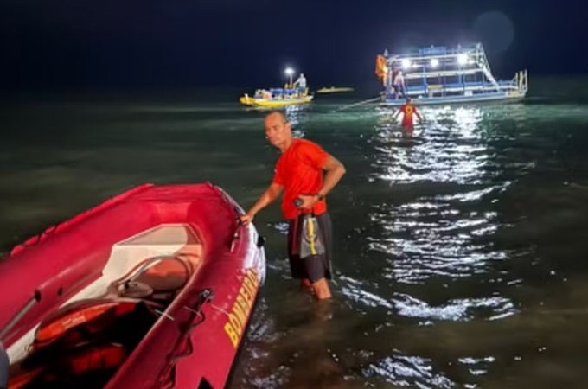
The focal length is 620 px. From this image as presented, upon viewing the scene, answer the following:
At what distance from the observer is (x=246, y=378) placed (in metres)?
4.88

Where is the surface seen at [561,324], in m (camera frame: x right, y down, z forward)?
(2.44, 1.19, 5.64)

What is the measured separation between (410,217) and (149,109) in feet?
137

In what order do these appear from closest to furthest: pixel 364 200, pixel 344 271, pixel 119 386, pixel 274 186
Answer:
pixel 119 386 → pixel 274 186 → pixel 344 271 → pixel 364 200

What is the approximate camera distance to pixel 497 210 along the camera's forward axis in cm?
1005

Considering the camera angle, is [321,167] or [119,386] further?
[321,167]

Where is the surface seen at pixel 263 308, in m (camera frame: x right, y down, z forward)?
(-0.31, 1.15, 6.27)

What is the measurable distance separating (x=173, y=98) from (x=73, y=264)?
231 ft

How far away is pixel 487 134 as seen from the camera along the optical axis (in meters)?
21.7

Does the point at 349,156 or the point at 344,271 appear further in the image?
the point at 349,156

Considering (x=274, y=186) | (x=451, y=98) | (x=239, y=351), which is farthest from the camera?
(x=451, y=98)

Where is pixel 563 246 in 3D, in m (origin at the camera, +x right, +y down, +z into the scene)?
(3.44, 0.67, 7.88)

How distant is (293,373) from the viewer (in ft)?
16.1

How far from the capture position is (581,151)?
16469 millimetres

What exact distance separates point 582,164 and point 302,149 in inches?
442

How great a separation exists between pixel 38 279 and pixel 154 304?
90cm

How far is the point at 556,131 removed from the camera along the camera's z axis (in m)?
21.6

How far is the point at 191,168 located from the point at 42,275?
39.0 ft

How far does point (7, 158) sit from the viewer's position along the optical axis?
20.0m

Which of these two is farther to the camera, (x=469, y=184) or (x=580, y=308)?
(x=469, y=184)

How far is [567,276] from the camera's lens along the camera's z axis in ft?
22.3

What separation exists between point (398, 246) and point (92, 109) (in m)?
47.8

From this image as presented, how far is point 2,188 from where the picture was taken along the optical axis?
46.8 feet
